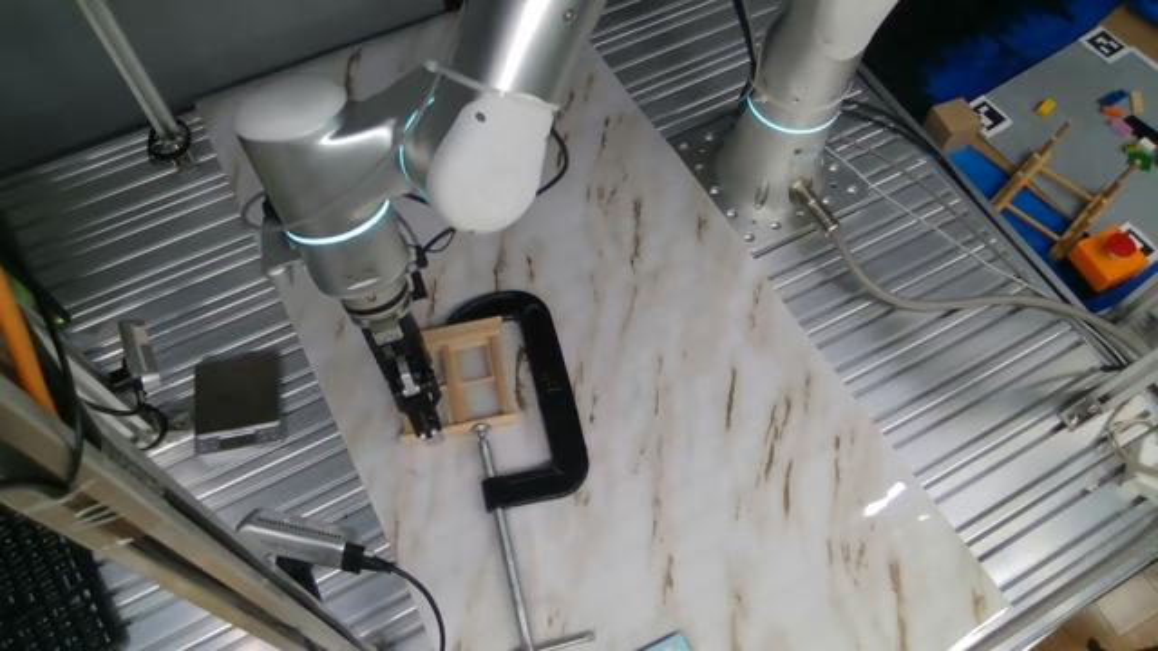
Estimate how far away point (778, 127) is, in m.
1.08
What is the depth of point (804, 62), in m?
0.98
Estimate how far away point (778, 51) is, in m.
0.99
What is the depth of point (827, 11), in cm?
88.9
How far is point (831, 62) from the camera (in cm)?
96.9
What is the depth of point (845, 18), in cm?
89.9
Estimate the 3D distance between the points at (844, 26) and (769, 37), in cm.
11.6
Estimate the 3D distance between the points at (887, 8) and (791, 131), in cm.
19.4
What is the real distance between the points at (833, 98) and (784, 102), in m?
0.06
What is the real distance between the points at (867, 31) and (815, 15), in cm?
7.7
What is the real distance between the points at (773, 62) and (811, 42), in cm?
6.7
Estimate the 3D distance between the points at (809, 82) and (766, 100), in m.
0.07
